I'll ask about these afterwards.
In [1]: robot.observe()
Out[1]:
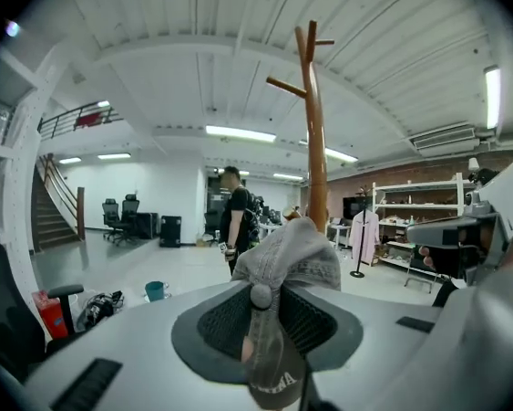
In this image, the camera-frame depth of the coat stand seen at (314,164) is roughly 0.2 meters.
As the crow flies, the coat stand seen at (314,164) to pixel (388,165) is 4.6 meters.
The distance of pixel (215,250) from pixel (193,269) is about 1.2 meters.
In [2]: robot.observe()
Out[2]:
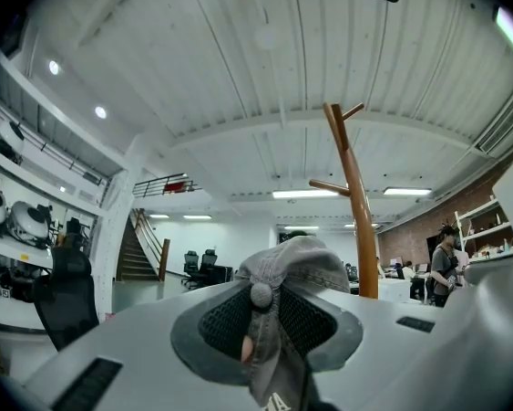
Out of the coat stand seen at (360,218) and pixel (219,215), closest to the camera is the coat stand seen at (360,218).
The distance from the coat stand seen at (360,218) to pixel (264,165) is 2.3 meters.
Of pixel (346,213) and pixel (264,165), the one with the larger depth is pixel (346,213).
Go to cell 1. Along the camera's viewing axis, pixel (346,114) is 1.8 meters out.
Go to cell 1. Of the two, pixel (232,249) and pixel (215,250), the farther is pixel (215,250).
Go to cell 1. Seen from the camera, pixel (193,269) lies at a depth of 2.3 meters.
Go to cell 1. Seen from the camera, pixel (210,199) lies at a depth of 4.8 meters.
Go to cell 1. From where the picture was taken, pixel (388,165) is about 2.8 meters away.
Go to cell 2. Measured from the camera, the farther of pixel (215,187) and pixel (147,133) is pixel (215,187).
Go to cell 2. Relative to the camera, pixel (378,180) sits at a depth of 2.2 meters.
